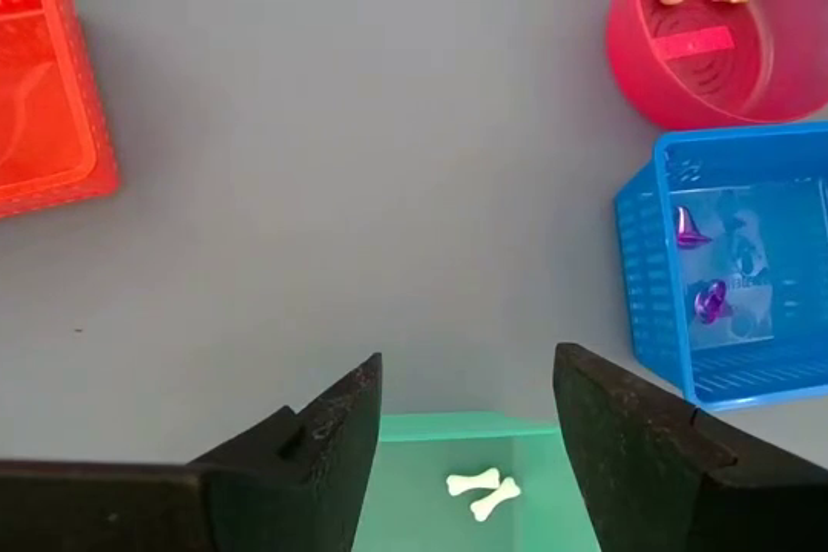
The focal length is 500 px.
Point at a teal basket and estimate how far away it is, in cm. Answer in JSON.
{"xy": [439, 528], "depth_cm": 23.6}
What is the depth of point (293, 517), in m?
0.054
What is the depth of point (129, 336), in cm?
22.2
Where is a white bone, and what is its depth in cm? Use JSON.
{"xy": [506, 491], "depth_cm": 23.6}
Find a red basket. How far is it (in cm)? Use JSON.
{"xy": [16, 120], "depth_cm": 21.7}
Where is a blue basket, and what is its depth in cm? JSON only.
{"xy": [785, 186], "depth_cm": 26.6}
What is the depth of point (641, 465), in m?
0.069
